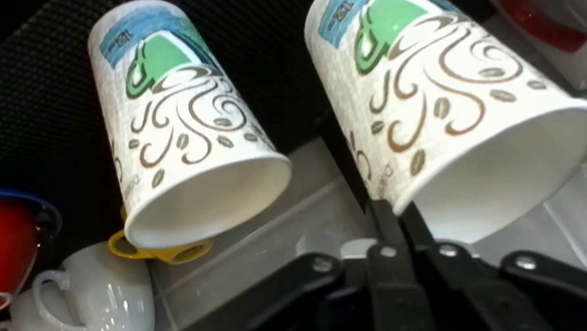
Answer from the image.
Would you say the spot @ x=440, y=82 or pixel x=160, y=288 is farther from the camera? Pixel x=160, y=288.
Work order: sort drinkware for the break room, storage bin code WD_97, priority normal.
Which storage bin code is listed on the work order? WD_97
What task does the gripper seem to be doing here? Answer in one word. Grasping
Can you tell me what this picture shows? A black gripper reaches toward two patterned paper cups, with a white mug and some colorful items nearby on a dark surface and clear plastic.
